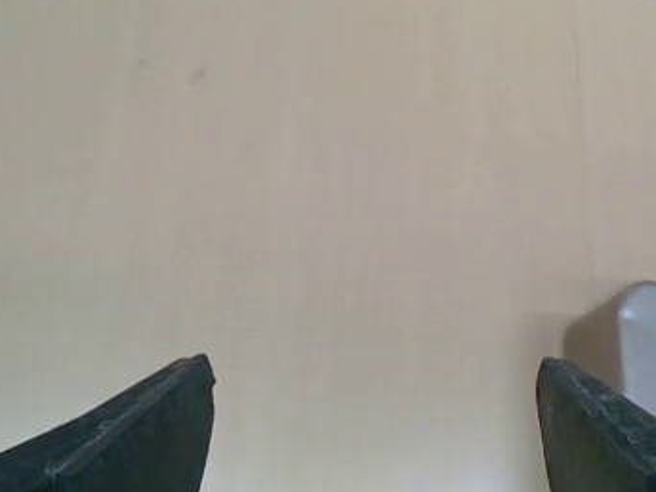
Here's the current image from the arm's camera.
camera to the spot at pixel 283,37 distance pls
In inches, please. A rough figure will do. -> 19 in or so.
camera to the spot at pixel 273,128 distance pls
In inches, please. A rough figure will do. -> 18 in or so.
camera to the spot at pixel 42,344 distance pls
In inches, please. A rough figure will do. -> 15 in or so.
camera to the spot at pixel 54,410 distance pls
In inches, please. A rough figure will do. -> 14 in or so.
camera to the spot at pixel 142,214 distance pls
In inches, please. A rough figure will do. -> 16 in or so.
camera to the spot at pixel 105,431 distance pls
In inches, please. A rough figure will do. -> 4 in or so.
